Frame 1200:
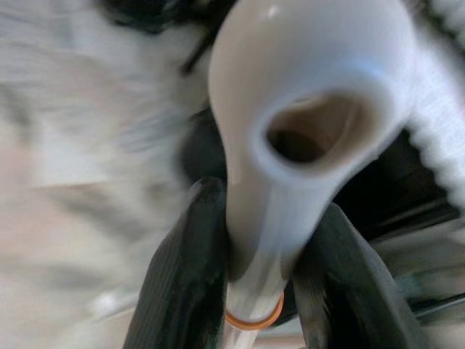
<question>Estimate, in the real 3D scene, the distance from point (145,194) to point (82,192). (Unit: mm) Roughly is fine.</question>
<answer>Around 177 mm</answer>
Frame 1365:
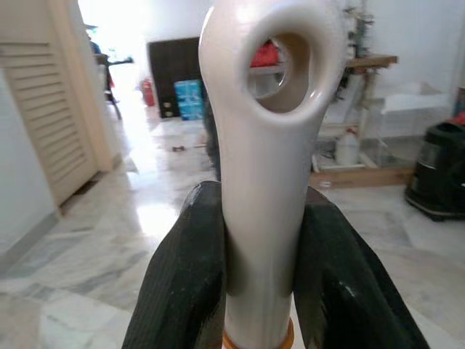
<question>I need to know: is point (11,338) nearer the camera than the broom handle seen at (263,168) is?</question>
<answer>No</answer>
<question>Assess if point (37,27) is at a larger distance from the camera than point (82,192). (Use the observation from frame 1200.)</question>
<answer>Yes</answer>
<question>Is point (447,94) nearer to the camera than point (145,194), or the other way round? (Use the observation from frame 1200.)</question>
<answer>Point (447,94)</answer>
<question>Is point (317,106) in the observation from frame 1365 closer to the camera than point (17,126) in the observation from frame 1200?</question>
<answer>Yes</answer>
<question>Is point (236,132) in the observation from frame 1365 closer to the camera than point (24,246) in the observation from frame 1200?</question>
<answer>Yes</answer>
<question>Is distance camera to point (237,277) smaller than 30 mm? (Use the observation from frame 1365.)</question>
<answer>No</answer>
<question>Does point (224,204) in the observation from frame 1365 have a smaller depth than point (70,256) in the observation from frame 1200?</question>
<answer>Yes</answer>
